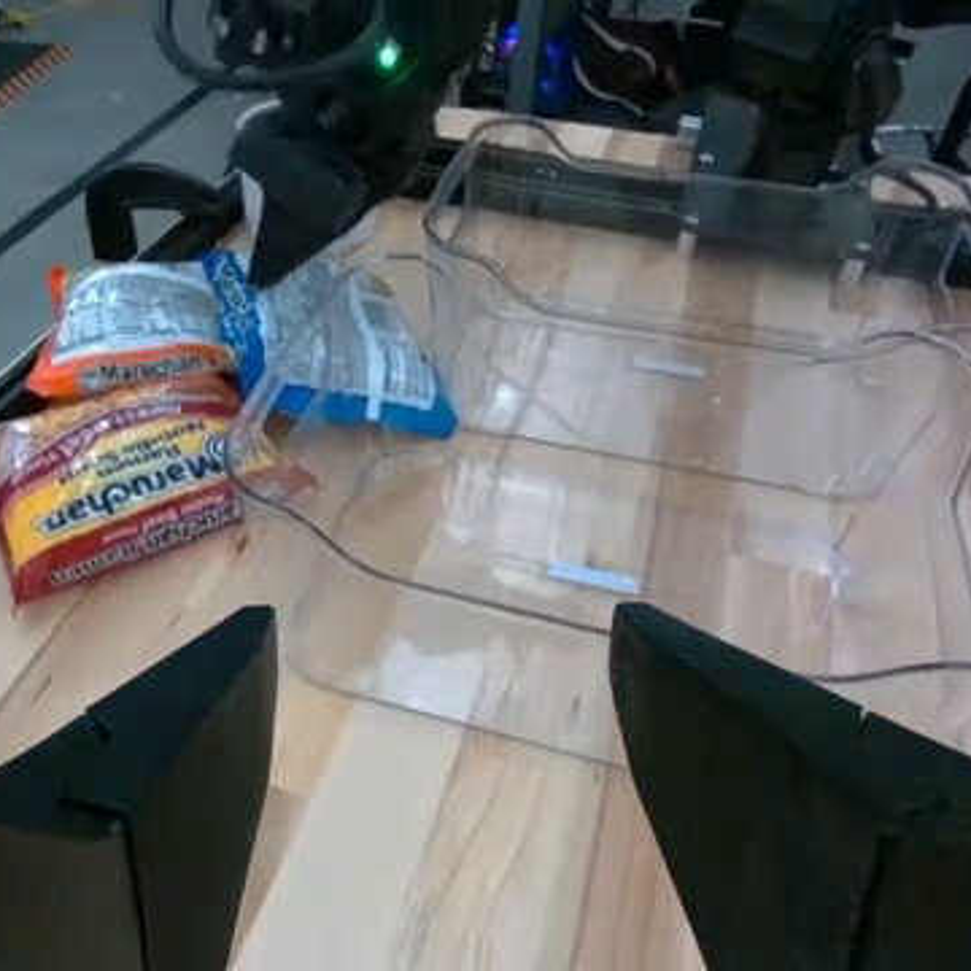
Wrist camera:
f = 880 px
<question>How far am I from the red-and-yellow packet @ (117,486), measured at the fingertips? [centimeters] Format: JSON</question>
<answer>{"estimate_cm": 31.9}</answer>
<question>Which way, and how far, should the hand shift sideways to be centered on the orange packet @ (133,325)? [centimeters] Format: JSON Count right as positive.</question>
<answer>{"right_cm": -13.5}</answer>
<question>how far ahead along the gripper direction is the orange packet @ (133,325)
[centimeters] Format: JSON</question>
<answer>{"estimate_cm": 37.8}</answer>
